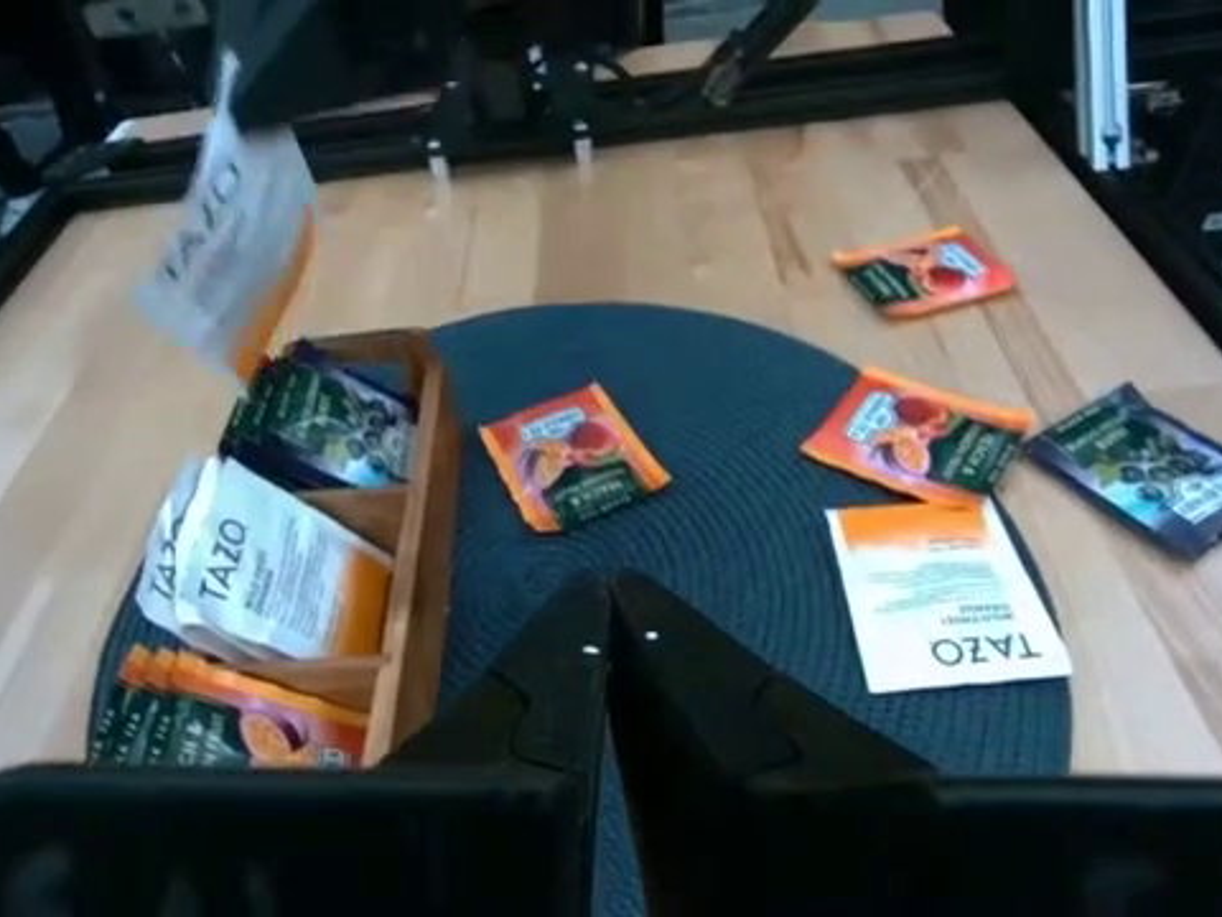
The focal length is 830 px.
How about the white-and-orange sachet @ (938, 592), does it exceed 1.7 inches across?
Yes.
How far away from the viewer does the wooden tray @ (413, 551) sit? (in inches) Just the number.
12.1
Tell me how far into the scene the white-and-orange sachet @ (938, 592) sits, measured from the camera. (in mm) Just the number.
309
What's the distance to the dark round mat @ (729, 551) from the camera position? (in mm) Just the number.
340
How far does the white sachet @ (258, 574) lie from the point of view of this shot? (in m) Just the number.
0.293
